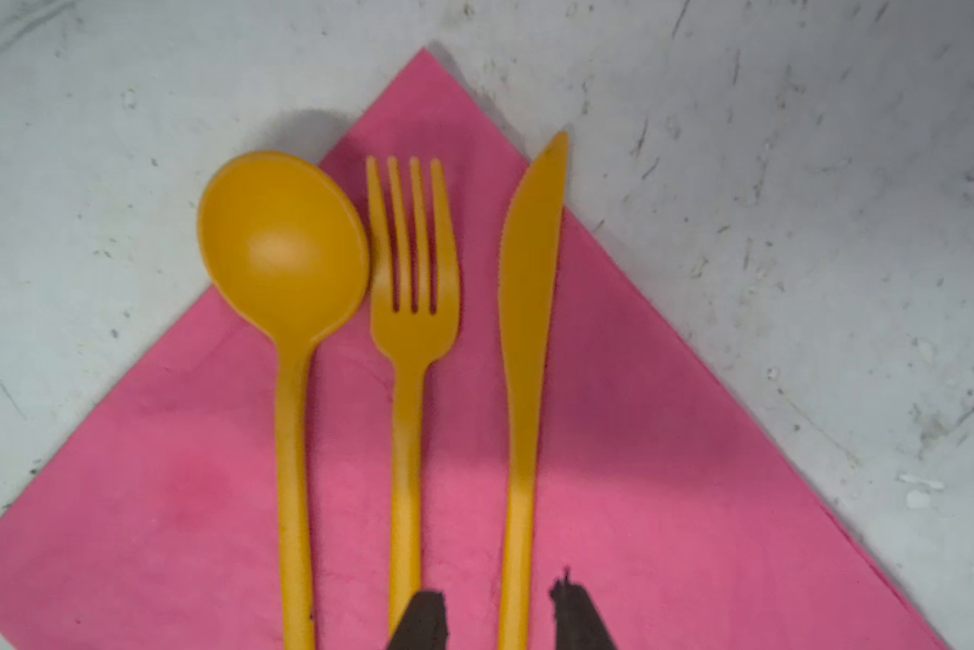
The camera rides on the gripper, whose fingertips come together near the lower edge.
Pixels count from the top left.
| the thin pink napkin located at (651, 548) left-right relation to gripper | Right |
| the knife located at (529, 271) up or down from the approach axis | Up |
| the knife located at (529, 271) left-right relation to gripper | Right |
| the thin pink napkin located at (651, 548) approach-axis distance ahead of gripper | 3.9 cm |
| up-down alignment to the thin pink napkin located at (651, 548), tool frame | Down: 3.0 cm |
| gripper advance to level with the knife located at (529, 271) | 6.2 cm |
